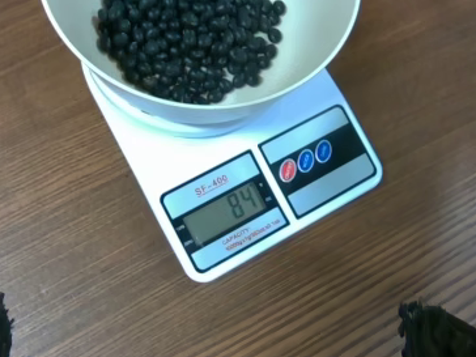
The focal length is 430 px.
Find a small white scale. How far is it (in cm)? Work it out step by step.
Location: (239, 185)
Edges: (137, 179), (330, 77)
Span in pixels = √((330 - 137)² + (179 - 77)²) = 218 px
Physical span ≈ 15.0 cm
Depth = focal length × physical span / span in pixels = 430 × 15.0 / 218 = 29.6 cm
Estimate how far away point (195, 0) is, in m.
0.268
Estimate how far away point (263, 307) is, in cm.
27.8
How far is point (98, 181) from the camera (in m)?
0.287
